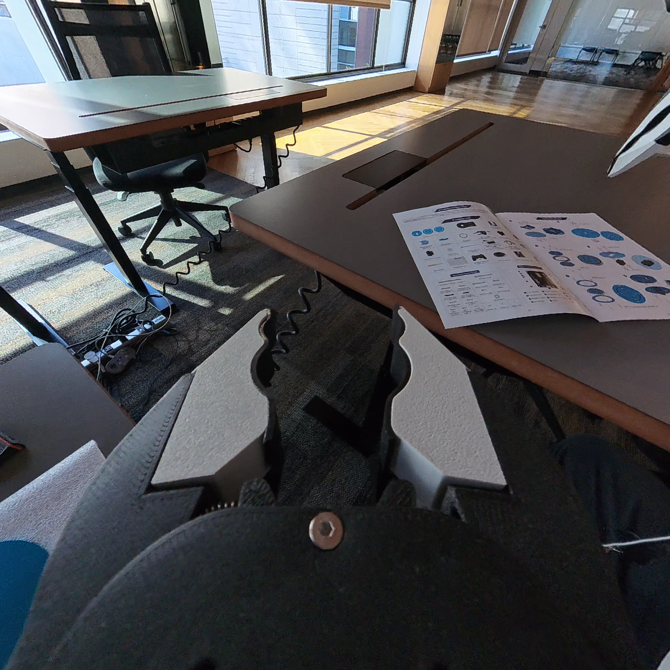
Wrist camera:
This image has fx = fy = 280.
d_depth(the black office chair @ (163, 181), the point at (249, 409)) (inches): 52.0
